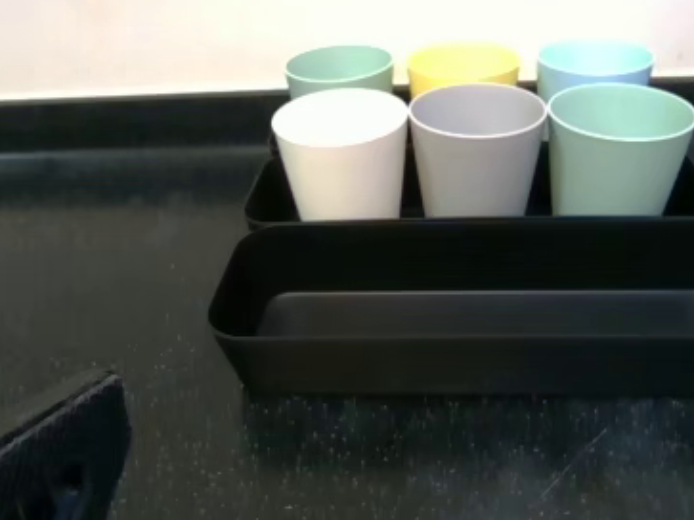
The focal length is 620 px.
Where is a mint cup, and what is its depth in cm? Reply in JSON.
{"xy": [620, 144], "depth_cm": 29.9}
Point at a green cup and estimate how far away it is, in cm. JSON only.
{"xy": [335, 58], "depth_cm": 42.8}
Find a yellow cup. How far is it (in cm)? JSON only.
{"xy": [450, 64], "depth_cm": 41.3}
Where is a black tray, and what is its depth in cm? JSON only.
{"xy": [536, 304], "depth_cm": 32.6}
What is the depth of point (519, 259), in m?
0.324
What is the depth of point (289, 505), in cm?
24.2
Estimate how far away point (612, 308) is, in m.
0.320
